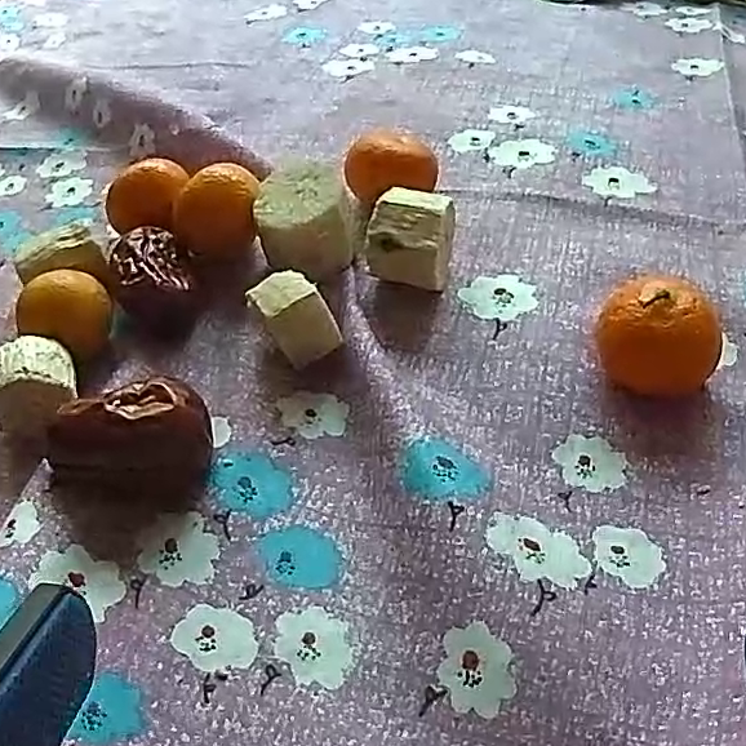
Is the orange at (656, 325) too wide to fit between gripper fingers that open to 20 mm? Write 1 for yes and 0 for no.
1
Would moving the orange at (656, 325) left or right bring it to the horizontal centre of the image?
left
